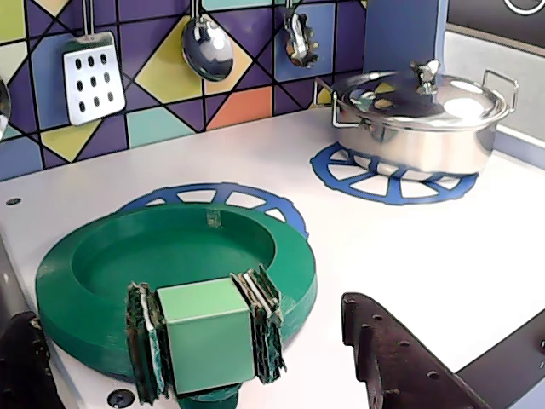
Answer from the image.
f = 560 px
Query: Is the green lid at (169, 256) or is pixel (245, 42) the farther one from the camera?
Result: Pixel (245, 42)
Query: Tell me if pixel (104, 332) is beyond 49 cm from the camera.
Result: No
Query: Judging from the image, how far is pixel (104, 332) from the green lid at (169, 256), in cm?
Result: Approx. 8.2 cm
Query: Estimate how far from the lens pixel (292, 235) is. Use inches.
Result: Approx. 10.6 in
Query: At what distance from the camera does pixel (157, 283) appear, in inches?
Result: Approx. 10.2 in
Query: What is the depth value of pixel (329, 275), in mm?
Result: Approx. 270 mm
